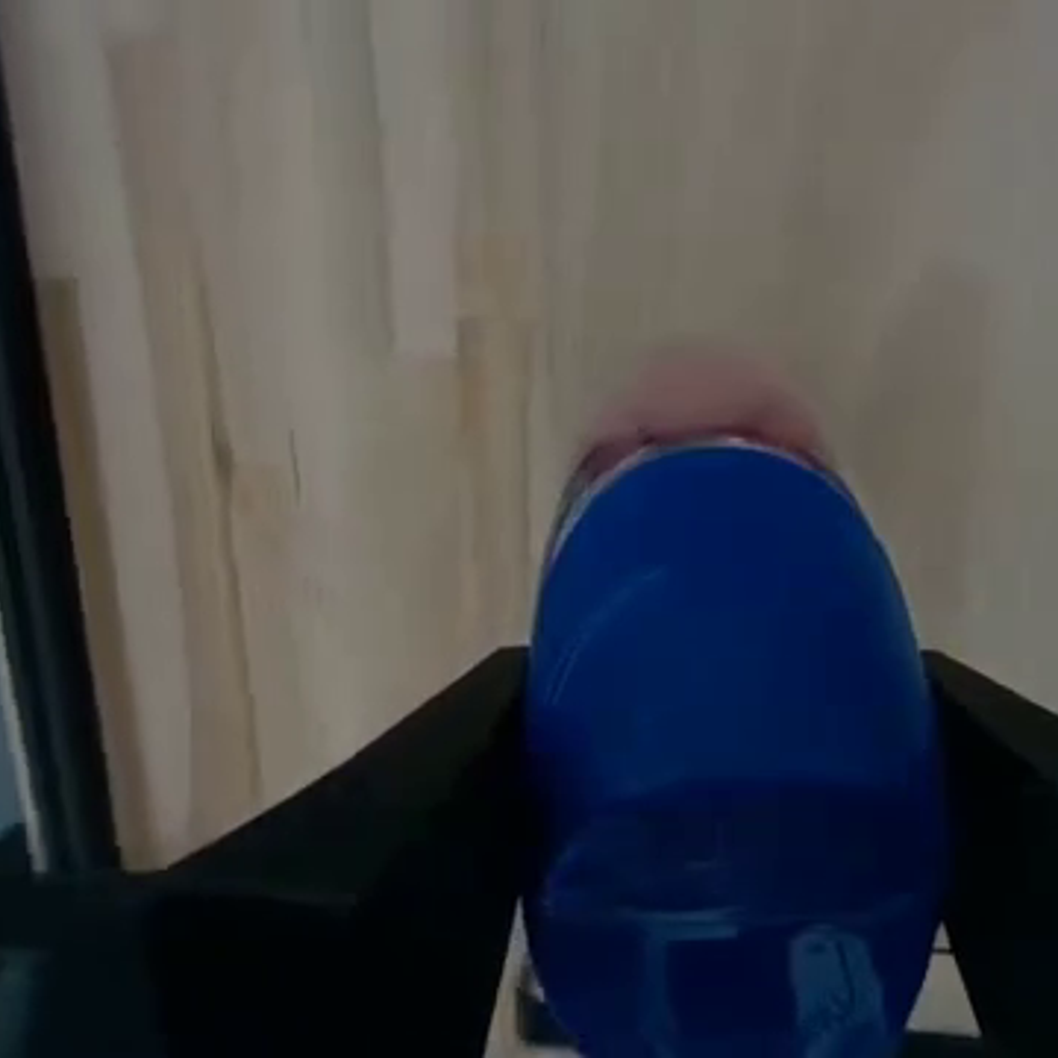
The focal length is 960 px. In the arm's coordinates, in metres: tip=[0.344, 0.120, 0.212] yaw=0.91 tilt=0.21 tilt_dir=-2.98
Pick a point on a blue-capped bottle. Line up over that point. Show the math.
Blue-capped bottle: at (724, 733)
Going straight down, the gripper lands at: (731, 705)
Offset right in the image: about 0.001 m
Offset up in the image: about 0.008 m (as if seen from straight overhead; perspective puts the point's pixel below the landing spot)
Image right, in the arm's axes = (cos(yaw), sin(yaw)) = (cos(0.91), sin(0.91)) = (0.614, 0.790)
Image up, in the arm's axes = (-sin(yaw), cos(yaw)) = (-0.790, 0.614)
Move = offset right * image right + offset up * image up = 0.001 * (0.614, 0.790) + 0.008 * (-0.790, 0.614) = (-0.006, 0.006) m
New position = tip + move = (0.344, 0.120) + (-0.006, 0.006) = (0.338, 0.126) m
Length of the move = sqrt((-0.006)^2 + 0.006^2) = 0.008 m
Lined up to begin with (within 0.02 m)? 0.008 < 0.02, so yes
